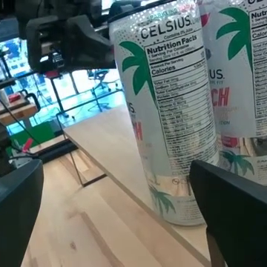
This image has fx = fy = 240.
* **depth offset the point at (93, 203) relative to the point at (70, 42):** 24 centimetres
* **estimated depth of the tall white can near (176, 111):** 15 centimetres
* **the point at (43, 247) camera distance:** 39 centimetres
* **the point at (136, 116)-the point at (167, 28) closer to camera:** The point at (167, 28)
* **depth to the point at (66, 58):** 25 centimetres
